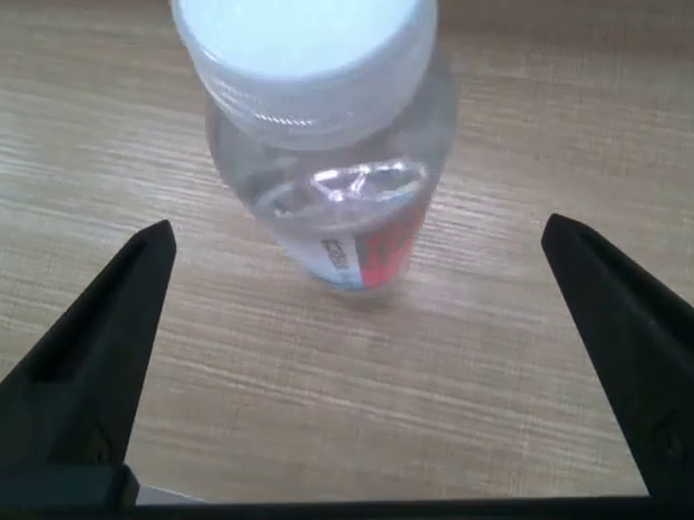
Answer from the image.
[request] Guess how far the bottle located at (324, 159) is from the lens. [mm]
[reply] 83 millimetres.
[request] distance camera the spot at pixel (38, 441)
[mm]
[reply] 63 millimetres.
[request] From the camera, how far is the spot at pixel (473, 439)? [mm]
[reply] 236 millimetres.
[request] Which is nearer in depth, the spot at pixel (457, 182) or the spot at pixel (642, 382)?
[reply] The spot at pixel (642, 382).
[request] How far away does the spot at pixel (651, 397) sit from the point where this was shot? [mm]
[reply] 85 millimetres.
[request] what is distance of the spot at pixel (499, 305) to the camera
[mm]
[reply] 248 millimetres.
